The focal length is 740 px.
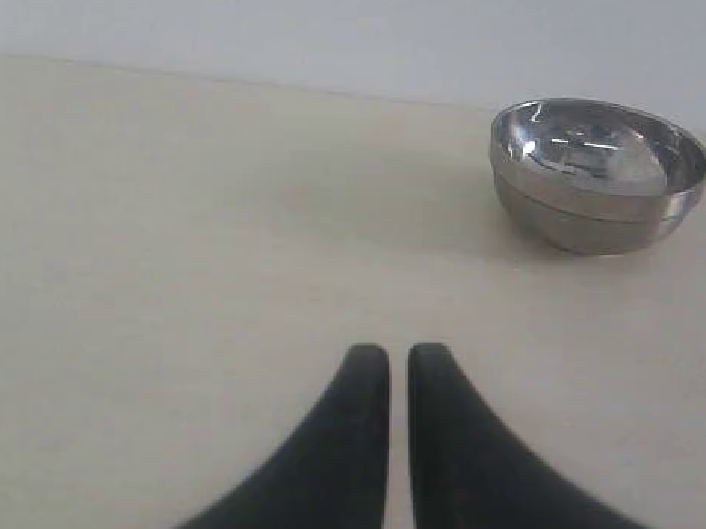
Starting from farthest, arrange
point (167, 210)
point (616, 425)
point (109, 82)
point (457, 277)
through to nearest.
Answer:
1. point (109, 82)
2. point (167, 210)
3. point (457, 277)
4. point (616, 425)

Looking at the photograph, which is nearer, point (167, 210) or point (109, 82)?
point (167, 210)

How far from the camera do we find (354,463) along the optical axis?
7.9cm

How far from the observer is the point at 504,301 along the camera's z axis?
442mm

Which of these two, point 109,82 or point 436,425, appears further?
point 109,82

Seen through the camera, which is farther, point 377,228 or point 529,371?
point 377,228

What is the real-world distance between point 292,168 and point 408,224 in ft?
0.355

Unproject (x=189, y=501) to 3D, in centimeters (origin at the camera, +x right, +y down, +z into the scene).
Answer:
(-6.7, 9.7, 32.1)

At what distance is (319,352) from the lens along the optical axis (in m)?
0.397

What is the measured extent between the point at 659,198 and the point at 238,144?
320 millimetres

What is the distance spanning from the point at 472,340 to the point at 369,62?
0.339 metres

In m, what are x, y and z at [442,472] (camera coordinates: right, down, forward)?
(0.009, 0.021, 0.078)

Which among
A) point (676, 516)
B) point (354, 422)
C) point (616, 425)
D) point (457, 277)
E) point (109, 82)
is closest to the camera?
point (354, 422)

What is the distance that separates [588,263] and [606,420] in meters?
0.139

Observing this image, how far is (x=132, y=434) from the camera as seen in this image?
34.7cm

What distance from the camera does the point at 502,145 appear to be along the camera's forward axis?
465mm

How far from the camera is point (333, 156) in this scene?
1.898ft

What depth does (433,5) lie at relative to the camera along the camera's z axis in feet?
2.030

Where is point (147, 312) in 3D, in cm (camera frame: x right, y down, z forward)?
(-11.1, 2.5, 41.6)

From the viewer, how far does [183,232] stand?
18.90 inches

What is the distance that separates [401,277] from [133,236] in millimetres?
168

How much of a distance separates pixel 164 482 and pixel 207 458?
0.067 feet

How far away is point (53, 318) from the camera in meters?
0.408
